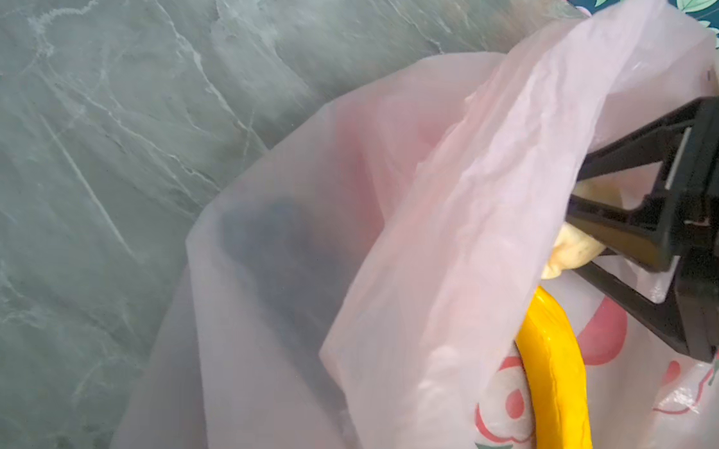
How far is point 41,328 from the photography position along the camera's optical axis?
0.17m

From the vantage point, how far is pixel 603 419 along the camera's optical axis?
8.73 inches

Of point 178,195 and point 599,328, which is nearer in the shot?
point 178,195

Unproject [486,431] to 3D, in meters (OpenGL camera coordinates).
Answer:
(0.066, -0.100, -0.208)

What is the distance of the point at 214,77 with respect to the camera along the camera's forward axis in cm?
23.7

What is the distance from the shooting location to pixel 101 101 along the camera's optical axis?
0.21 m

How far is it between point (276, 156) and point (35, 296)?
110mm

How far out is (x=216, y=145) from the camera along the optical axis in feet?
0.73

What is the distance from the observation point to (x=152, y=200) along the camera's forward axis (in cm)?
20.2

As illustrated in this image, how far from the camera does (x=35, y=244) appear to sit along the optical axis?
181 mm

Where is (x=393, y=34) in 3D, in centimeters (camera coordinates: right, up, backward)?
(2.5, 11.8, -30.1)

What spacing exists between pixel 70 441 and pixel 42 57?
14.9 cm

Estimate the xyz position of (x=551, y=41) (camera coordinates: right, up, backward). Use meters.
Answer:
(0.059, 0.051, -0.128)

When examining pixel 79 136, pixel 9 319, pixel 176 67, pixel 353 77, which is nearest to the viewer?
pixel 9 319

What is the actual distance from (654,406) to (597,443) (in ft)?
0.12

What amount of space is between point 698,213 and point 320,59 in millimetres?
210

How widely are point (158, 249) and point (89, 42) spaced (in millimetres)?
97

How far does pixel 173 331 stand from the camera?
7.26 inches

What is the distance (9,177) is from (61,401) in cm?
8.3

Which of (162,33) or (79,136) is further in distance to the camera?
(162,33)

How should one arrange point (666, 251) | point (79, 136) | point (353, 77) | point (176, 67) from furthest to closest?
point (353, 77), point (176, 67), point (79, 136), point (666, 251)

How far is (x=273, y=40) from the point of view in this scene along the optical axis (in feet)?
0.85
